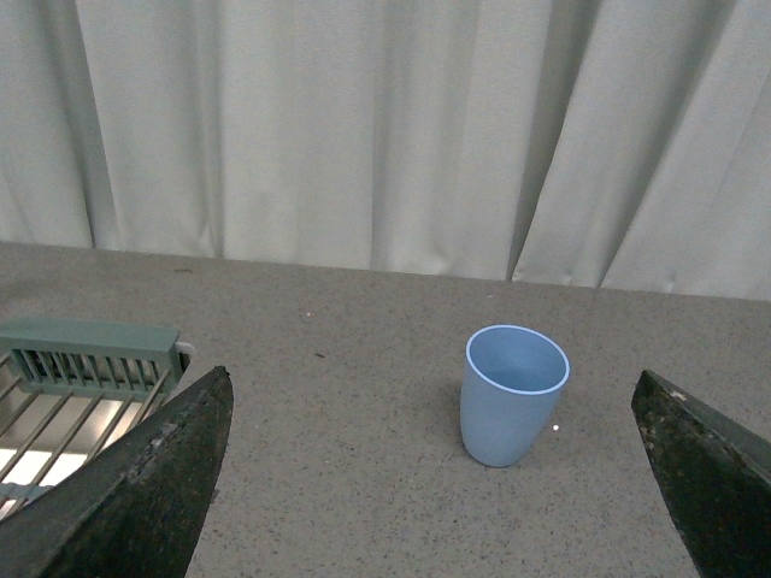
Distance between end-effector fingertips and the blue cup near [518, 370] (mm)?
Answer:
334 mm
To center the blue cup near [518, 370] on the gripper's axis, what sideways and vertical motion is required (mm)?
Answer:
107 mm right, 194 mm down
